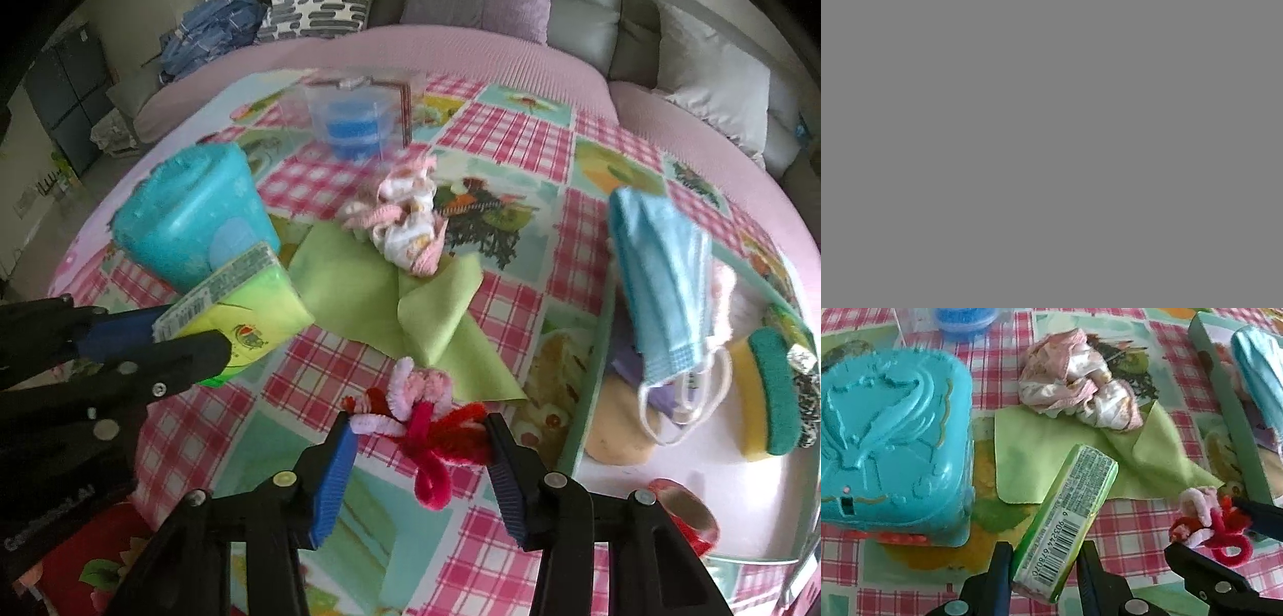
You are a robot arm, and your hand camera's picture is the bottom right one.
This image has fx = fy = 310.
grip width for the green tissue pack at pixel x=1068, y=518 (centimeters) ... 2
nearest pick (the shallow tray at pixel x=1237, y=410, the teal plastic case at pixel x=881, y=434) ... teal plastic case
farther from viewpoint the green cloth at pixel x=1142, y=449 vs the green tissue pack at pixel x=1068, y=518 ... green cloth
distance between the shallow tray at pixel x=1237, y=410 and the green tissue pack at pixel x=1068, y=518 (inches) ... 7
